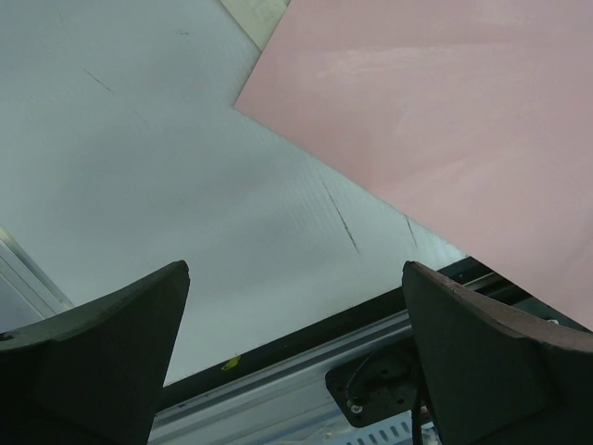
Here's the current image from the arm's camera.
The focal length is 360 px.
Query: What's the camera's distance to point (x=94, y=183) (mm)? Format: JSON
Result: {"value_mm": 228}
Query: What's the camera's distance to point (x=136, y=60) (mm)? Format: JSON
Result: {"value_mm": 201}
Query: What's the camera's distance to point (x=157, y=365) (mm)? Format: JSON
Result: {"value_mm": 117}
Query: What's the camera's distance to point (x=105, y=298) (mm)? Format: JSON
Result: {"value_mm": 101}
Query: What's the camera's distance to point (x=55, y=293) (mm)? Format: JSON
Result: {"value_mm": 262}
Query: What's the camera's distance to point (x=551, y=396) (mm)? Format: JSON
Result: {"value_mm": 62}
